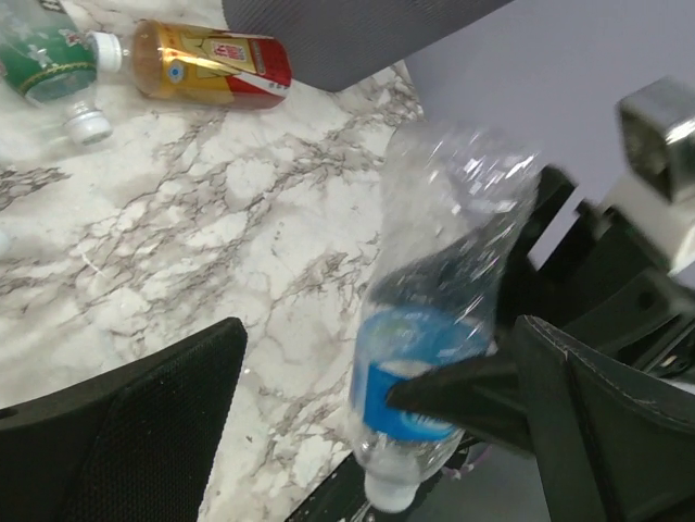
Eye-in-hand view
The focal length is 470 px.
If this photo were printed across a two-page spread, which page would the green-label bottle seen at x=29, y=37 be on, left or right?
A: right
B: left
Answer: B: left
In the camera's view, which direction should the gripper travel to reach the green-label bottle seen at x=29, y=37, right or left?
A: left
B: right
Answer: A: left
